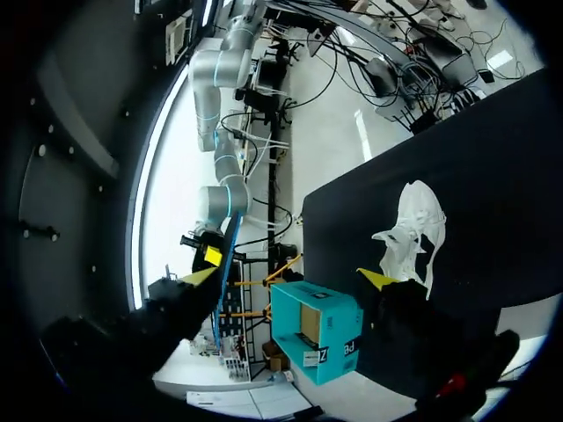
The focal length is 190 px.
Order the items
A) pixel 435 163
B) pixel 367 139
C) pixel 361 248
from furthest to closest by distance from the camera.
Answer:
pixel 367 139 → pixel 361 248 → pixel 435 163

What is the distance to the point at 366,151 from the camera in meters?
1.459

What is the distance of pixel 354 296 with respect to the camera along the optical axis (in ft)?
1.655

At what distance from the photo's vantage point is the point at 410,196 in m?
0.318

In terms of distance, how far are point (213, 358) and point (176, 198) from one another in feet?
10.259

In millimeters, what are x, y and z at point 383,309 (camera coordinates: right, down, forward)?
(43, 46, 65)

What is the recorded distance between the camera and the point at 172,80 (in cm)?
287.1

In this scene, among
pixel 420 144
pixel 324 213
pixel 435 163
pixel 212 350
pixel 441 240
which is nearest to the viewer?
pixel 441 240

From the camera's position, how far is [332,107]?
6.376 feet

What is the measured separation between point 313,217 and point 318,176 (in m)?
1.499

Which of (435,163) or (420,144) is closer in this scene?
(435,163)

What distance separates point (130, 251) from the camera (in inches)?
83.49

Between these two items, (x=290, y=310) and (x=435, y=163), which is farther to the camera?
(x=290, y=310)

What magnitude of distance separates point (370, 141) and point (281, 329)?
151.5 cm

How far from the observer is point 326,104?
2042 millimetres

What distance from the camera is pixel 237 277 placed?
8.578ft

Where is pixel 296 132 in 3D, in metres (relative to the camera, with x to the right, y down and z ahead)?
(0.180, -1.208, 2.848)

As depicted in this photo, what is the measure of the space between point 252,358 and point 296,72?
5.753 m

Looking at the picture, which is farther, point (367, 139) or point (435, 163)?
point (367, 139)

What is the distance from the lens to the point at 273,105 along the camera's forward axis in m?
3.047

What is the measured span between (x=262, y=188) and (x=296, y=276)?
5.943ft

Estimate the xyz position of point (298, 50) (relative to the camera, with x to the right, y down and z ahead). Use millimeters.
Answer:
(274, -3345, 2920)

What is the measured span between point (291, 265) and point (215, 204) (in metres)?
2.348
